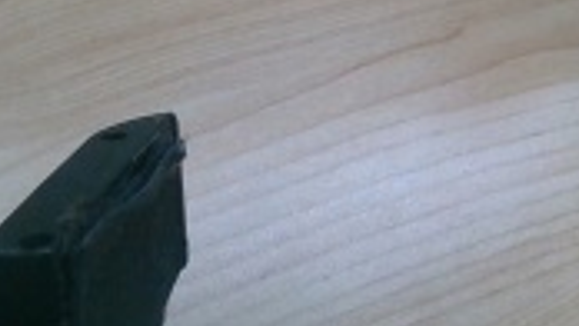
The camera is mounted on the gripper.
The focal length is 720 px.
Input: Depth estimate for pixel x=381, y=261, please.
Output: 18.3 centimeters
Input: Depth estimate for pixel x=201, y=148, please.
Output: 19.3 centimeters
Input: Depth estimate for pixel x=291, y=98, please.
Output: 20.6 centimeters
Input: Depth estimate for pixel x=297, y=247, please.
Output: 18.2 centimeters
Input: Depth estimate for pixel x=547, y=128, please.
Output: 21.4 centimeters
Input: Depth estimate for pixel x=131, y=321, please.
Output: 8.3 centimeters
